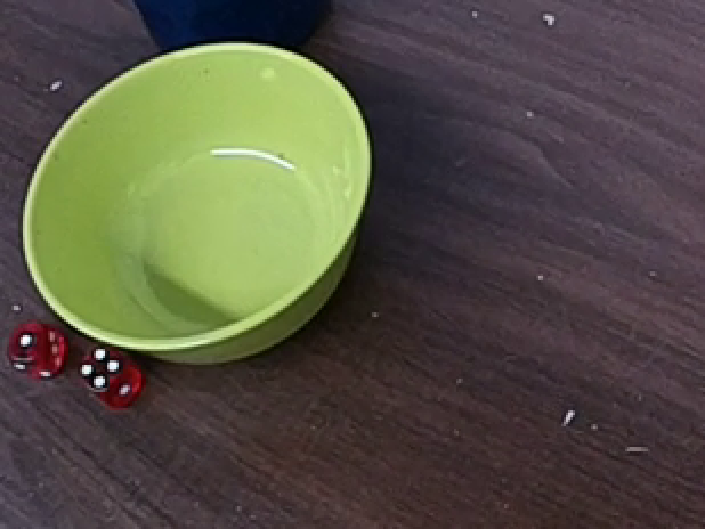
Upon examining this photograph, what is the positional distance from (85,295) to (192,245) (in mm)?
48

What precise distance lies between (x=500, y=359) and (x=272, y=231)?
0.089 metres

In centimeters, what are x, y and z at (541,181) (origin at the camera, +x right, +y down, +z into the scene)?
(6.8, -3.0, 27.3)

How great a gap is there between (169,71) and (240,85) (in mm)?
26

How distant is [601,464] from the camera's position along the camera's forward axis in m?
0.221

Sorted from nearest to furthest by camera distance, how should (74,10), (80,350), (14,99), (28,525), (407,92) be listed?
(28,525) → (80,350) → (407,92) → (14,99) → (74,10)

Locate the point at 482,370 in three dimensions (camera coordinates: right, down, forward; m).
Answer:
(0.041, 0.034, 0.242)

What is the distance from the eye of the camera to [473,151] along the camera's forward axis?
0.930ft

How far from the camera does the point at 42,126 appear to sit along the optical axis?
326 mm

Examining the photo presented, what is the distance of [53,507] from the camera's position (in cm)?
24.0

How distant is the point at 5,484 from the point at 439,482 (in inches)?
5.89

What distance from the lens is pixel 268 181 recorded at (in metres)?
0.273

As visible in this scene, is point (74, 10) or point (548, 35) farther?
point (74, 10)

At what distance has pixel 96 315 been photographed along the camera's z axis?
22.8 centimetres

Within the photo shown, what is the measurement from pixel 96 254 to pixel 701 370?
0.204 metres

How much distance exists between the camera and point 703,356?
9.11 inches

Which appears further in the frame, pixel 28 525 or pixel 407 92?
pixel 407 92

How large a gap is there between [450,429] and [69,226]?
0.462 feet

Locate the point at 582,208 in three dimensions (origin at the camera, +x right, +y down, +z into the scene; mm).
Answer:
(81, -20, 265)

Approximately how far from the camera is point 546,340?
0.244m

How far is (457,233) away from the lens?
0.268m

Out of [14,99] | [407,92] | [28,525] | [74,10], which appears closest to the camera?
[28,525]

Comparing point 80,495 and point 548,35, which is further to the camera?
point 548,35
